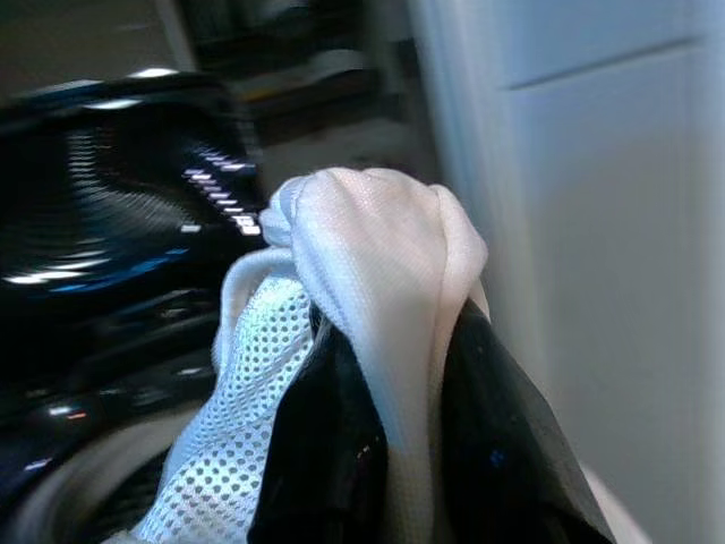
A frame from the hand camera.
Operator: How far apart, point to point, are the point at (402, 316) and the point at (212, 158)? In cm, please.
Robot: approximately 67.2 centimetres
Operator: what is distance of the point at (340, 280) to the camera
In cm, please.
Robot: approximately 6.8 centimetres
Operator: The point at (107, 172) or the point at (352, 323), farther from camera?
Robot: the point at (107, 172)
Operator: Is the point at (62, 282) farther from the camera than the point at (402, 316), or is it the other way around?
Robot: the point at (62, 282)
